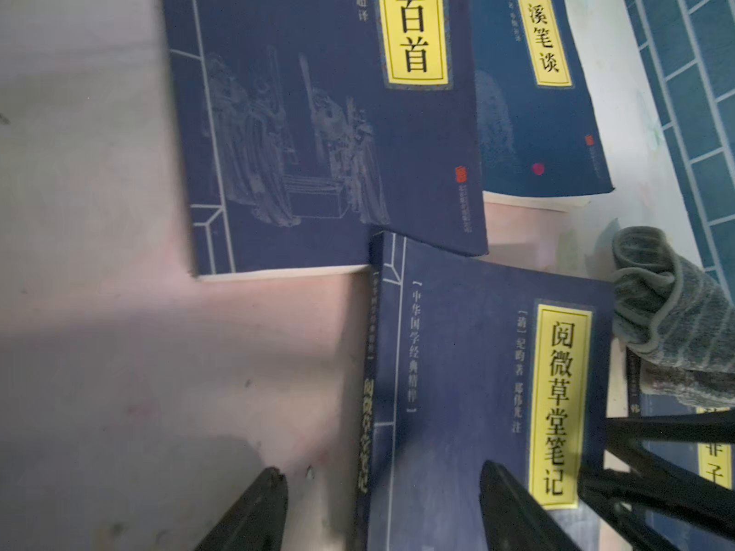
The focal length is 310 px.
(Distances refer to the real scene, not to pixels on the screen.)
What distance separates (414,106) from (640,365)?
25.6cm

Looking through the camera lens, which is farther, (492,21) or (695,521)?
(492,21)

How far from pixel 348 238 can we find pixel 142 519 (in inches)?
3.83

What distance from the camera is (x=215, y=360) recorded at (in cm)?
9.8

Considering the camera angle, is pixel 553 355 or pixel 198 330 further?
pixel 553 355

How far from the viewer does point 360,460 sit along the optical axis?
0.356 ft

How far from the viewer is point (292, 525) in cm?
9.8

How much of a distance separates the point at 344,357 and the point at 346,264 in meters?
0.03

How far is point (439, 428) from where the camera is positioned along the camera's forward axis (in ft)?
0.37

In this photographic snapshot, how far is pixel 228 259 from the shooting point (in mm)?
99

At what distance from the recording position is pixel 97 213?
0.304ft

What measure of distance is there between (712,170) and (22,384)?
696 mm

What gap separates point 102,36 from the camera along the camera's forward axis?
103mm

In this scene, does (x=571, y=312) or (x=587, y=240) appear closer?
(x=571, y=312)

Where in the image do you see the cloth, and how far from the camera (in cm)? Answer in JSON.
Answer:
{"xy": [682, 329], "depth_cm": 20.3}

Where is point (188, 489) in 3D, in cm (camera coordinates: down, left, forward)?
(5.7, 5.1, 8.8)

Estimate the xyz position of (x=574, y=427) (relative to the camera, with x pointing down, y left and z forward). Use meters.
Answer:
(0.067, -0.098, 0.137)

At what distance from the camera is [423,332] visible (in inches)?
4.59
